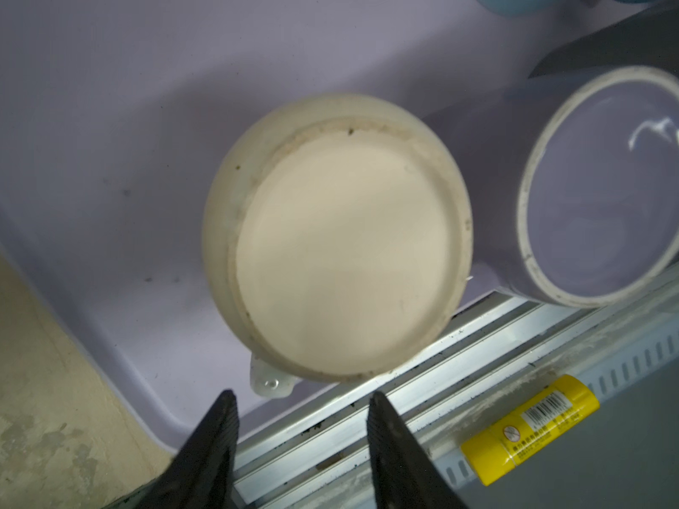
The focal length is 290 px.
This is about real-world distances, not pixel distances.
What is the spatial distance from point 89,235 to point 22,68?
77 mm

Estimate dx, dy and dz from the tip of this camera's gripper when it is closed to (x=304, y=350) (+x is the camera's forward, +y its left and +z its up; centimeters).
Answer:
(-1.5, -0.2, 2.3)

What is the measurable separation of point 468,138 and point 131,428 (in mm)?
240

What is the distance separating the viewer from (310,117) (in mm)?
69

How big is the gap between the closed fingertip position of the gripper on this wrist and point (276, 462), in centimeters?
14.7

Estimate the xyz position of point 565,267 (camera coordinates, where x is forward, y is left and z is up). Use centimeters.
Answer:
(10.9, -7.6, -0.4)

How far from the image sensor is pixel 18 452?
0.154 m

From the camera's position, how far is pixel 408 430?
0.077 m

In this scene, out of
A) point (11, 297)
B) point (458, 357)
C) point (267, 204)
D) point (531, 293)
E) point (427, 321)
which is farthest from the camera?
point (458, 357)

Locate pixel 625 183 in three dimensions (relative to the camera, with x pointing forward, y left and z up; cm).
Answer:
(11.0, -9.7, 2.3)

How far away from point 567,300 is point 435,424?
160 mm

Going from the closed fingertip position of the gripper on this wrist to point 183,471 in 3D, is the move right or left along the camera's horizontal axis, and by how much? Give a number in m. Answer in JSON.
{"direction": "left", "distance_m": 0.025}

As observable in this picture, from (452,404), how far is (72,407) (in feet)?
0.841

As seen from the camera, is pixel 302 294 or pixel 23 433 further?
pixel 23 433

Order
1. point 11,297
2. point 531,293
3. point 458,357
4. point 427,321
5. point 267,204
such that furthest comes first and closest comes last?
point 458,357 → point 11,297 → point 531,293 → point 427,321 → point 267,204

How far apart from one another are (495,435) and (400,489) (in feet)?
0.659

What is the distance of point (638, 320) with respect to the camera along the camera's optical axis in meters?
0.257

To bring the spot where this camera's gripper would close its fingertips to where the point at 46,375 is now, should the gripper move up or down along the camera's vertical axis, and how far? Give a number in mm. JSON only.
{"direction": "down", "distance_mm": 18}

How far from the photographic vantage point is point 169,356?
0.531ft

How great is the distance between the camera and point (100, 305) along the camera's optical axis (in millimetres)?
144

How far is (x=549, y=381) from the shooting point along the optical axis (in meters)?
0.243

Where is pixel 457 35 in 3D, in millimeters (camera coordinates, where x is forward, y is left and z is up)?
(166, -65, 115)

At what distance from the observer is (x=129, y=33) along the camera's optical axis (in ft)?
0.399

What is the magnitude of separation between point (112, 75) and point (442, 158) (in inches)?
6.09

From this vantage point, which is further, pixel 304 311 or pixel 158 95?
pixel 158 95

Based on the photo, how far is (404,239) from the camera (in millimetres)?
82
